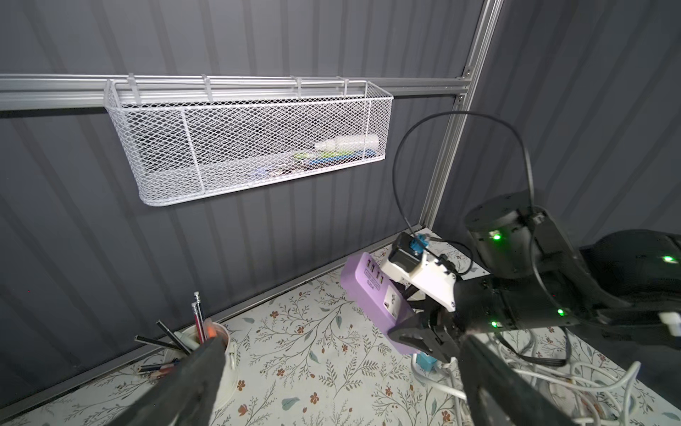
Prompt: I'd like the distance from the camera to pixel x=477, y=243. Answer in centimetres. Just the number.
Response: 23.6

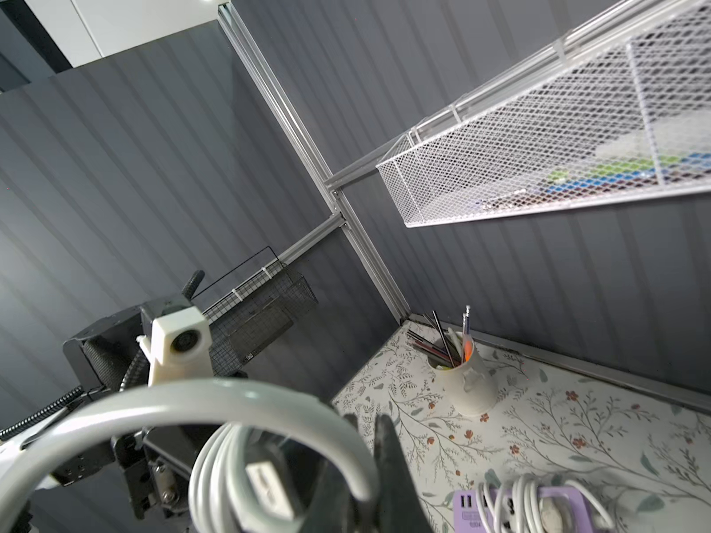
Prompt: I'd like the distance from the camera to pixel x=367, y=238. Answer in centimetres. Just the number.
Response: 92.1

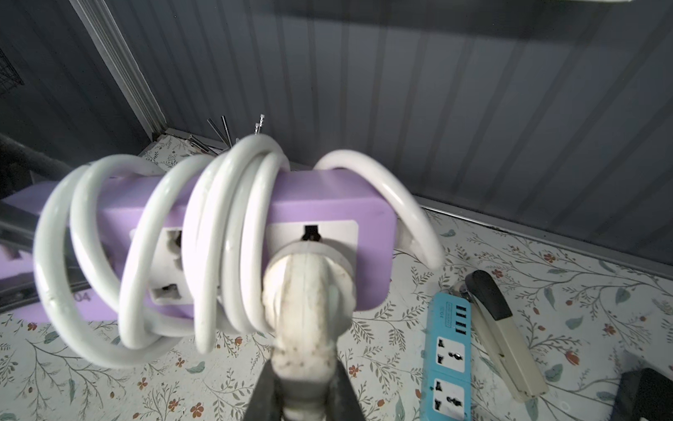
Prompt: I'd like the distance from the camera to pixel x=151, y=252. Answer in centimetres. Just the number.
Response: 8.3

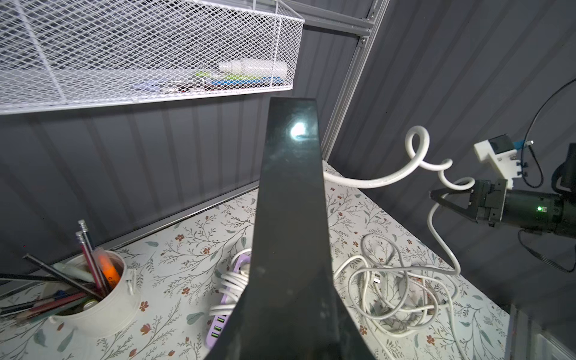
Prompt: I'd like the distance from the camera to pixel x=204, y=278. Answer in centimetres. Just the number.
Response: 44.6

